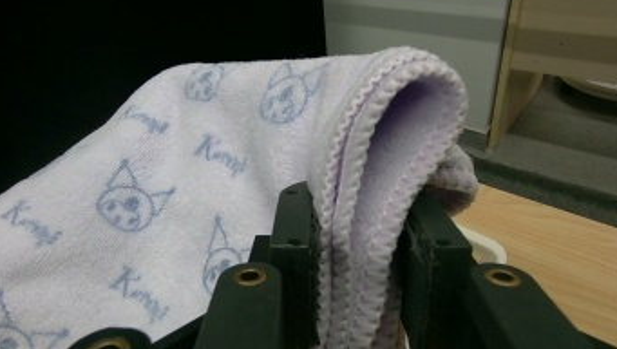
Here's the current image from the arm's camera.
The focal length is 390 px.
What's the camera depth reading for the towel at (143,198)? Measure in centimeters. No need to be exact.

14 centimetres

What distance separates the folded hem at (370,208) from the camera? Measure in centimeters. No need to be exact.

9 centimetres

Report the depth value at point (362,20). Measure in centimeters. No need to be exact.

143 centimetres

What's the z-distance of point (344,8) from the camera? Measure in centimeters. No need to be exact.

145 centimetres

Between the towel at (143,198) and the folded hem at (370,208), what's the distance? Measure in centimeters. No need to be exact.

9 centimetres

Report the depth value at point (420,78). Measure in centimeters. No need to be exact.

8 centimetres

